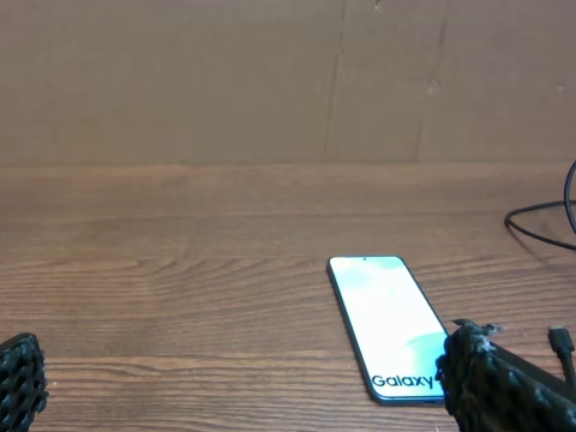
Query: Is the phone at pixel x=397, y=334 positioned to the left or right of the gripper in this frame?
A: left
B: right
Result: B: right
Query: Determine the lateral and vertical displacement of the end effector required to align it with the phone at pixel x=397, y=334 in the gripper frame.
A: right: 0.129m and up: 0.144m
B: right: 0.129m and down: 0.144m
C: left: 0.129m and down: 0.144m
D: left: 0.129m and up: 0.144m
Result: B: right: 0.129m and down: 0.144m
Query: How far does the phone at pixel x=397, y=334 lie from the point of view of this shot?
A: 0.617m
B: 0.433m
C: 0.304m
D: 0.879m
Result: C: 0.304m
